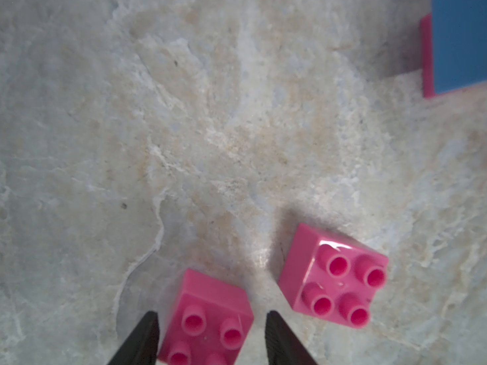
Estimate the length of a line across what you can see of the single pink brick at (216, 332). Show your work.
Physical size ≈ 2.9 cm
Edge pixels: (171, 316), (244, 342)
Apparent size = √((244 - 171)² + (342 - 316)²) = 77 px
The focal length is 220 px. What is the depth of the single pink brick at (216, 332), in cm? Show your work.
Distance from the camera = focal length · physical size / apparent size = 220 · 2.9 / 77 = 8.3 cm
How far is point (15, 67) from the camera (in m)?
0.091
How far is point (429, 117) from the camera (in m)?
0.101
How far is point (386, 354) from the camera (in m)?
0.119
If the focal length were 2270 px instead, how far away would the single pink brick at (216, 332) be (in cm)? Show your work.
Distance from the camera = focal length · physical size / apparent size = 2270 · 2.9 / 77 = 85.5 cm
